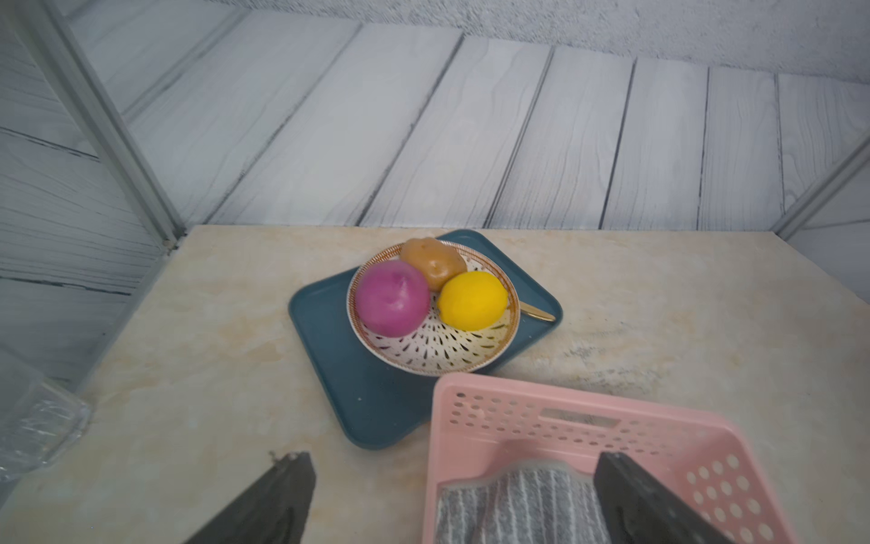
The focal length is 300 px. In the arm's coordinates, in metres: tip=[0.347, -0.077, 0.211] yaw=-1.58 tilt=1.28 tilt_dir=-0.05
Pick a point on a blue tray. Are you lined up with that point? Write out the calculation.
Blue tray: at (330, 339)
Spot straight below the gripper: below the picture
Offset right in the picture ≈ -0.103 m
Offset up in the picture ≈ 0.172 m
Picture right, in the arm's axes = (cos(yaw), sin(yaw)) = (cos(-1.58), sin(-1.58)) = (-0.009, -1.000)
Picture up, in the arm's axes = (-sin(yaw), cos(yaw)) = (1.000, -0.009)
Move = offset right · picture right + offset up · picture up = -0.103 · (-0.009, -1.000) + 0.172 · (1.000, -0.009) = (0.173, 0.101) m
Goal = tip + move = (0.347, -0.077) + (0.173, 0.101) = (0.520, 0.024) m
Distance to move = √(0.173² + 0.101²) = 0.200 m
Lined up (within 0.02 m)? 0.200 ≥ 0.02, so no
